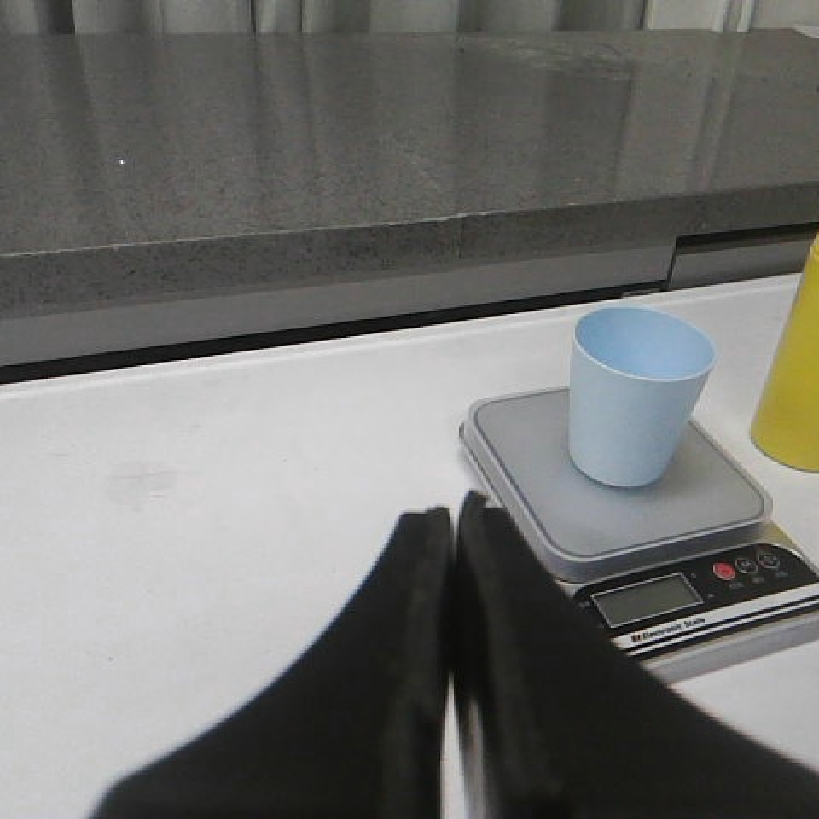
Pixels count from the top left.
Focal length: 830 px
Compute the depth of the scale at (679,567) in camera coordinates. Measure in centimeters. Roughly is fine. 45 cm
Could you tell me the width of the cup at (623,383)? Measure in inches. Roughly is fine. 3 in
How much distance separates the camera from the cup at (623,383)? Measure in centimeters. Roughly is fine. 42 cm
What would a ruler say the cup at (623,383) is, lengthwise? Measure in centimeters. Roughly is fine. 10 cm
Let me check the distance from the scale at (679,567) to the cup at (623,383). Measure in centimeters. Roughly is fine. 11 cm
